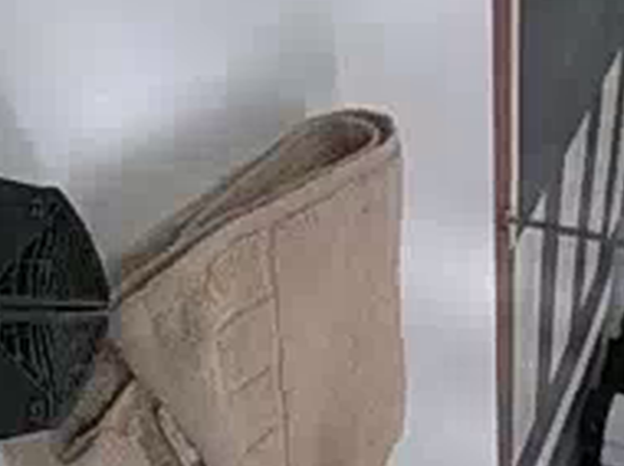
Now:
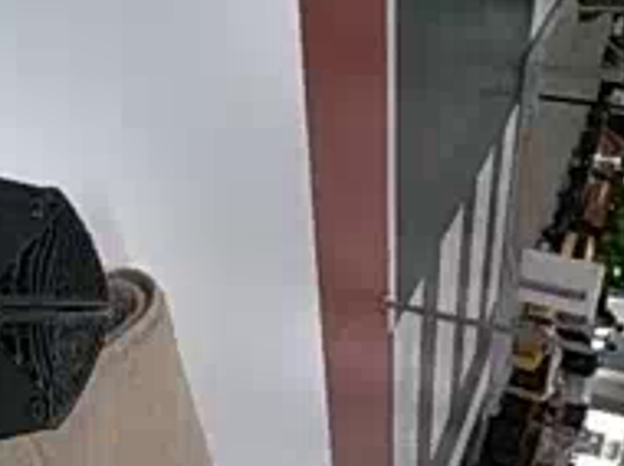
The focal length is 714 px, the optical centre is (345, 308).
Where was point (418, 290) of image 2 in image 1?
[540, 205]
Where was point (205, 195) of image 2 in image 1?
[393, 44]
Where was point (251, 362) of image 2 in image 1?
[430, 252]
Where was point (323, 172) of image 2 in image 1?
hidden
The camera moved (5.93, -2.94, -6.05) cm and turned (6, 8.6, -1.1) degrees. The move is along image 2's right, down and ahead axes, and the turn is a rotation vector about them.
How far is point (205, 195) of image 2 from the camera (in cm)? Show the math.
Match in image 1: (393, 44)
Lens distortion: small
Without the rotation = (393, 44) rotated by (-6, -8.6, 1.1) degrees = (290, 126)
Parallax in x = 290 − 205 = 85 px
Pixels from centre = 290 − 345 = -55 px
Depth = (focal length × move right − pixels from centre × move ahead) ÷ parallax = (714 × 5.93 − (-55) × (-6.05)) ÷ 85 = (4234.02 − 332.75) ÷ 85 = 3901.27 ÷ 85 = 45.9 cm
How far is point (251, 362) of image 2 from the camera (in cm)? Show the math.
Match in image 1: (430, 252)
Lens distortion: small
Without the rotation = (430, 252) rotated by (-6, -8.6, 1.1) degrees = (323, 328)
Parallax in x = 323 − 251 = 72 px
Pixels from centre = 323 − 345 = -22 px
Depth = (focal length × move right − pixels from centre × move ahead) ÷ parallax = (714 × 5.93 − (-22) × (-6.05)) ÷ 72 = (4234.02 − 133.1) ÷ 72 = 4100.92 ÷ 72 = 57.0 cm
